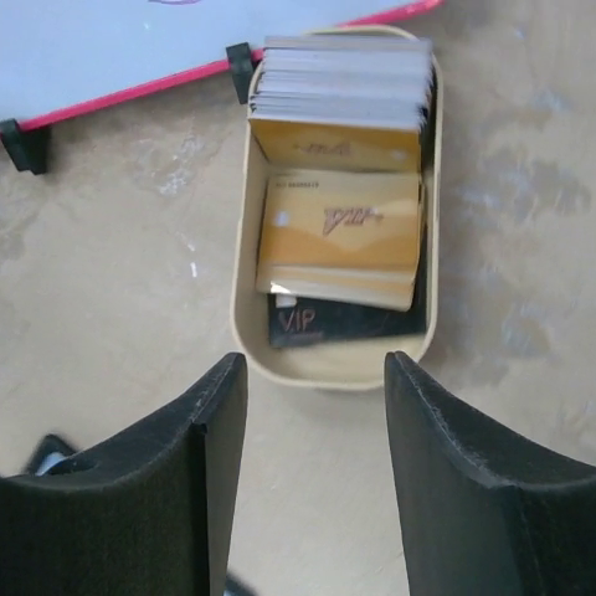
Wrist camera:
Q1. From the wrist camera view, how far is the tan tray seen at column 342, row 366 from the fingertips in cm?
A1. roughly 15.0 cm

